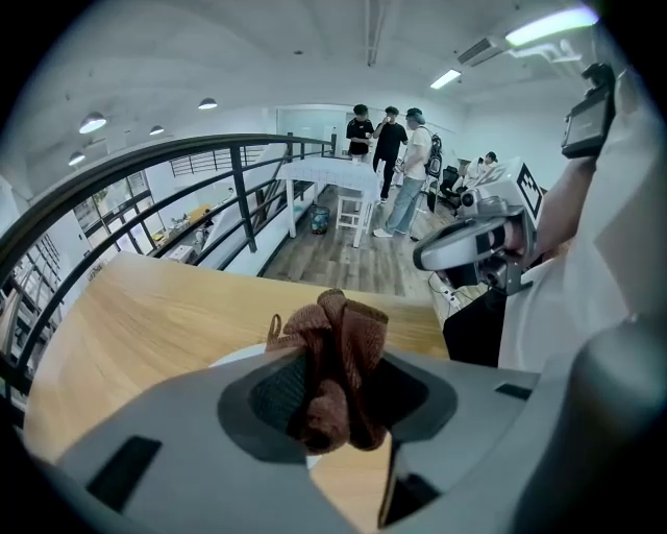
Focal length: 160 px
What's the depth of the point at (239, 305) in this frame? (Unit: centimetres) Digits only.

19

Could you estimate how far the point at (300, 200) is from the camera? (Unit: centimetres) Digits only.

227

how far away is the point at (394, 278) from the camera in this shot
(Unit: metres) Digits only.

1.35

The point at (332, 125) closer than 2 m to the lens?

no

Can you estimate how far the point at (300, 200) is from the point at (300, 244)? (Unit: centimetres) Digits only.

103

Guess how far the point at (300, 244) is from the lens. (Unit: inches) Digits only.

63

